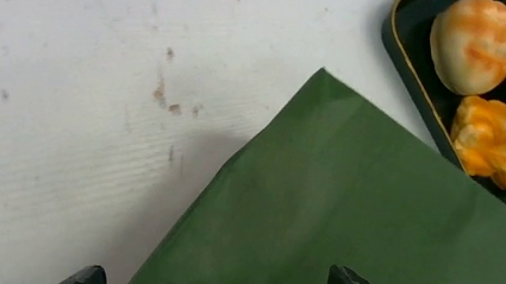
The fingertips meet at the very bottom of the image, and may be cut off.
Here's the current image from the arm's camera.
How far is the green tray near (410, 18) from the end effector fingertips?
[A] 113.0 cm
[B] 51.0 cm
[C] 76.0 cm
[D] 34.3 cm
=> D
